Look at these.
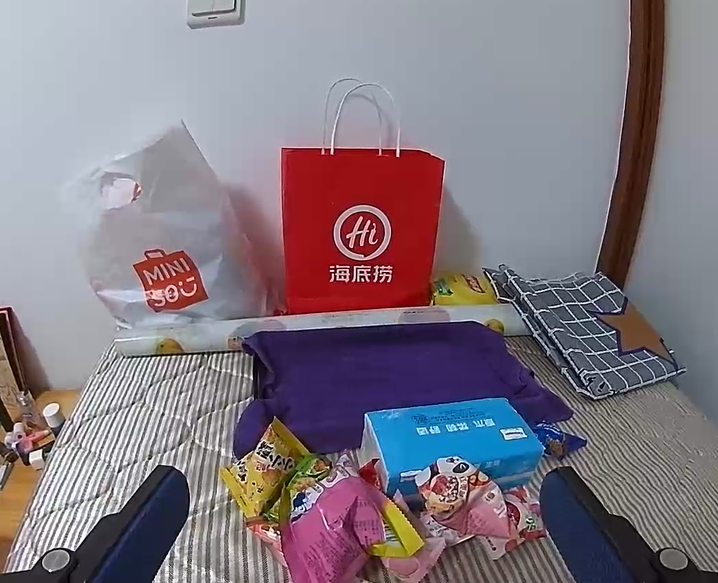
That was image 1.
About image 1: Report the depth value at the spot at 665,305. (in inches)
26.9 in.
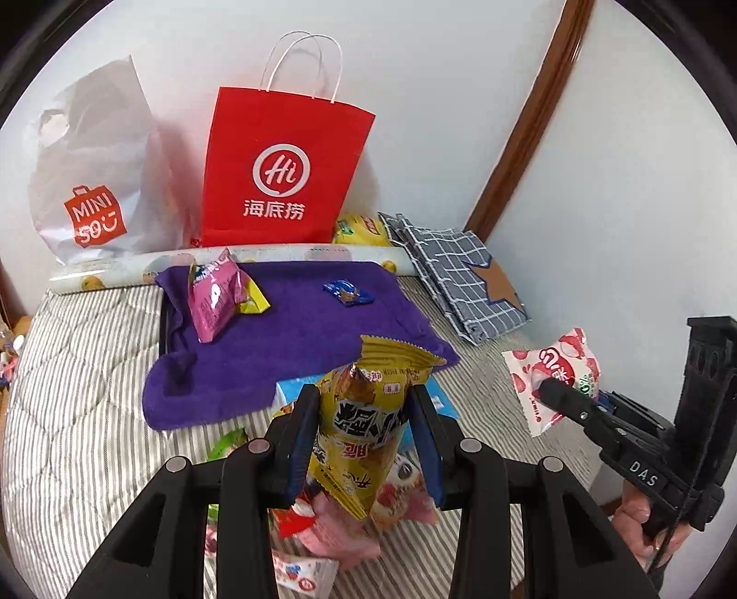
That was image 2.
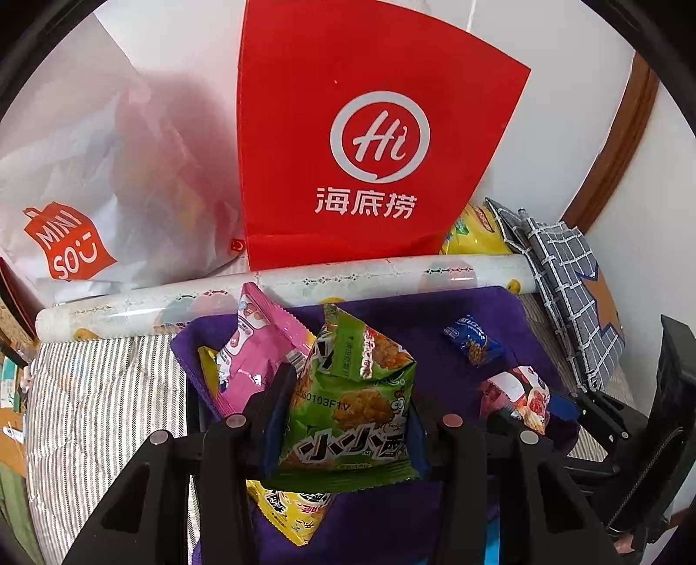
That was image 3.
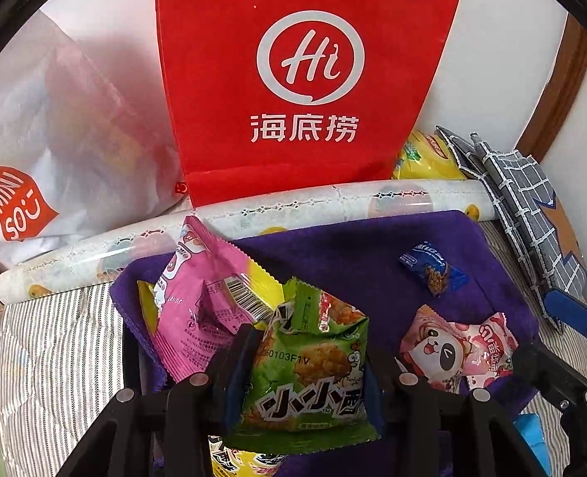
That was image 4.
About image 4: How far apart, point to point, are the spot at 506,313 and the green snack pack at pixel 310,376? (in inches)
8.8 in.
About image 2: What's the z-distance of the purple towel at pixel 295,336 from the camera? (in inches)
13.5 in.
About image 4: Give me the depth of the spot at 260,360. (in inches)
3.2 in.
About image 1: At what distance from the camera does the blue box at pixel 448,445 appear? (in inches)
13.5 in.
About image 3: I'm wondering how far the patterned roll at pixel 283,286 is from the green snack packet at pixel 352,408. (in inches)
6.0 in.
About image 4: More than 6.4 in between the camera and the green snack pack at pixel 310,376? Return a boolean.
False
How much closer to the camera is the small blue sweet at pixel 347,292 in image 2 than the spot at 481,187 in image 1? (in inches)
12.4 in.
